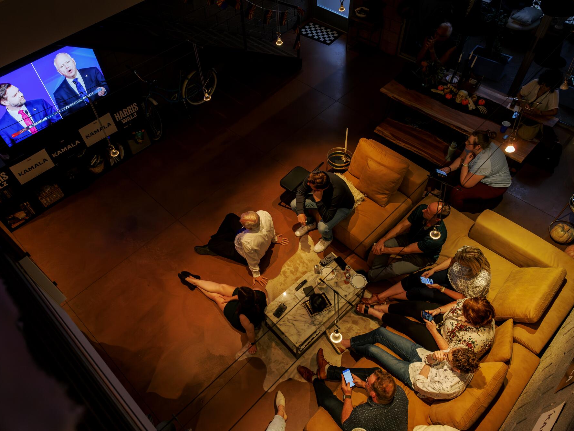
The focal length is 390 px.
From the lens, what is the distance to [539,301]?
354 centimetres

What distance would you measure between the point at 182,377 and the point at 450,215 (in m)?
3.63

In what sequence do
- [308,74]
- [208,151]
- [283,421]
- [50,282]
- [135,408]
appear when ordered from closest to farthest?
[135,408] < [50,282] < [283,421] < [208,151] < [308,74]

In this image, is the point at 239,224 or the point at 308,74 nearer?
the point at 239,224

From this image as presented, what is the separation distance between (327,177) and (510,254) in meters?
2.16

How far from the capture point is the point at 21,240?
511cm

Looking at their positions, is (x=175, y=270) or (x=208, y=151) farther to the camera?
(x=208, y=151)

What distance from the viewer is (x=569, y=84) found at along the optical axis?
6.14 metres

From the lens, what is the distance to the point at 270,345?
4278mm

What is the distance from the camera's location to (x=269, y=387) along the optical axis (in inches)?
158

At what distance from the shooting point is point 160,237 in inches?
204

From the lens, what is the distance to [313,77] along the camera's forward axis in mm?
7205

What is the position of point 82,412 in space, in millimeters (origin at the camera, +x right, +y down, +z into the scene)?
(-528, 509, 990)

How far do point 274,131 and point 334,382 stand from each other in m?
3.97

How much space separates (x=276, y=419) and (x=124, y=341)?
1950mm

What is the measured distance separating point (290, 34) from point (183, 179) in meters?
3.98

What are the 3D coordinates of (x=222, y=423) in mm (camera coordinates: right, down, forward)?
(-643, 2052, 3828)

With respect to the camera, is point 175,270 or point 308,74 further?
point 308,74

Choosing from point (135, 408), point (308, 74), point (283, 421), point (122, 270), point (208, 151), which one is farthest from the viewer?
point (308, 74)

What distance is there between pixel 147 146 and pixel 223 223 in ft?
7.06

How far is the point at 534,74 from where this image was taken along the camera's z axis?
20.5 feet

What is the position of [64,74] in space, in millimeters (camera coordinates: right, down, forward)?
(-2899, -1836, 4987)

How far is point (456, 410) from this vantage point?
313cm
